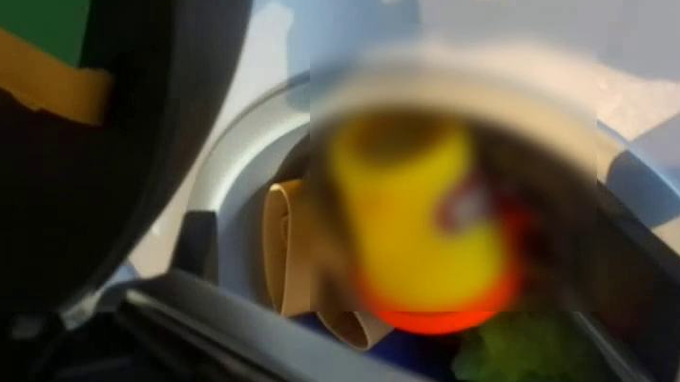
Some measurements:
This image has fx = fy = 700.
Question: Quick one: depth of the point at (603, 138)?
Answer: 17.1 cm

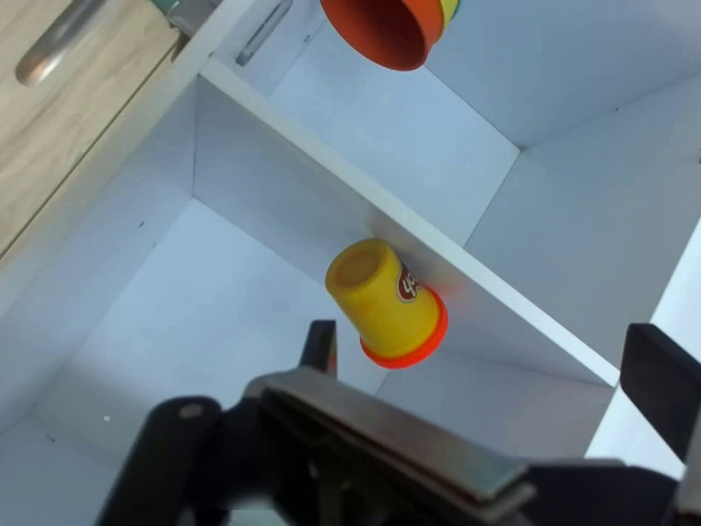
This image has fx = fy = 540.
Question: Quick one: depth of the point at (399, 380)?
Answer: 47.7 cm

